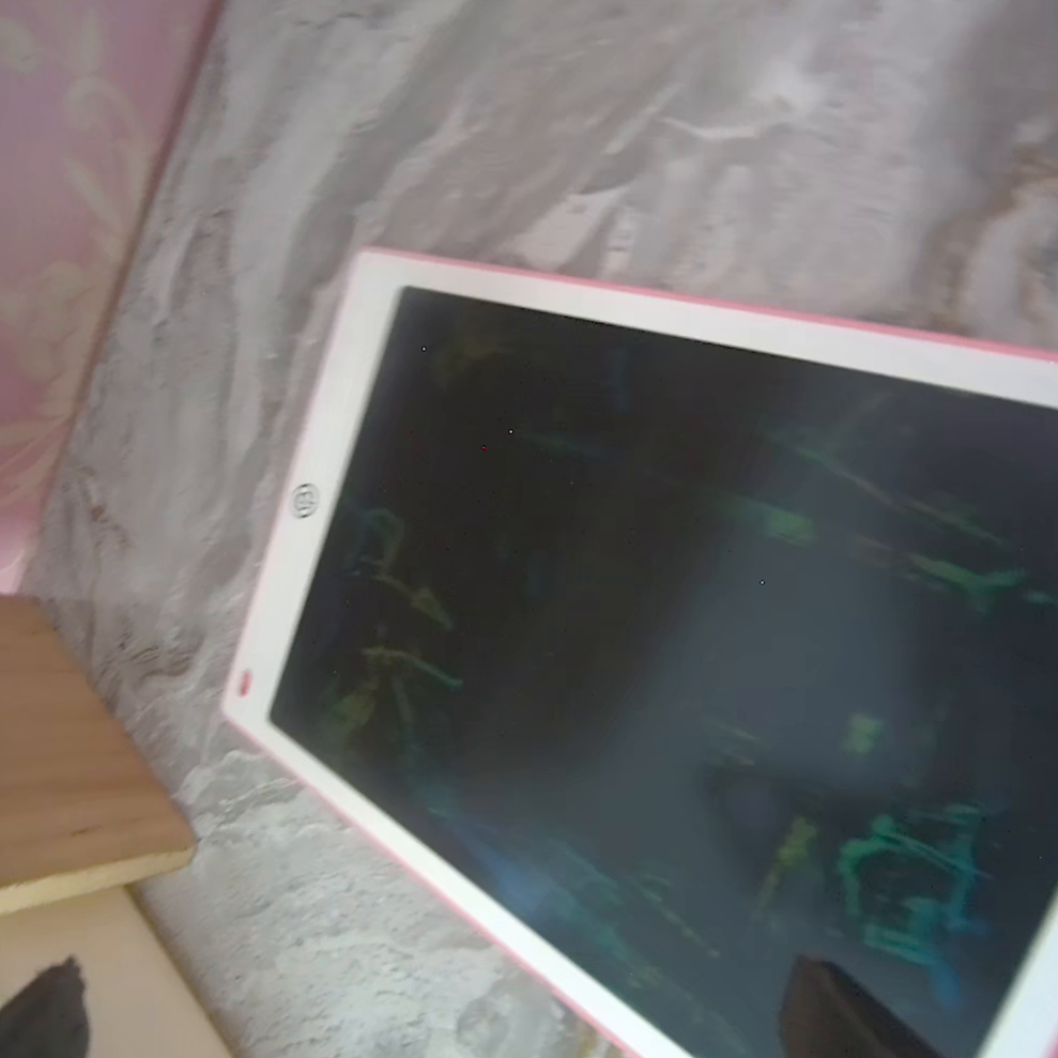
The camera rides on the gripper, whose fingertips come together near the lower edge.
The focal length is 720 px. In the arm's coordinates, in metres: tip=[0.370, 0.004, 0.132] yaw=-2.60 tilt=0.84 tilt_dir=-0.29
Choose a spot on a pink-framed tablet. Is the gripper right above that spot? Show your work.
Pink-framed tablet: pixel (761, 633)
Spot straight below the gripper: (708, 855)
Gap right in the picture ~ 0.015 m
Gap up in the picture ~ 0.055 m
Picture right, in the arm's axes = (cos(yaw), sin(yaw)) = (cos(-2.60), sin(-2.60)) = (-0.857, -0.516)
Picture up, in the arm's axes = (-sin(yaw), cos(yaw)) = (0.516, -0.857)
Move = gap right * picture right + gap up * picture up = 0.015 * (-0.857, -0.516) + 0.055 * (0.516, -0.857) = (0.016, -0.055) m
Target = tip + move = (0.370, 0.004) + (0.016, -0.055) = (0.386, -0.051) m
Length of the move = sqrt(0.016**2 + (-0.055)**2) = 0.057 m
Lined up (within 0.02 m)? 0.057 >= 0.02, so no
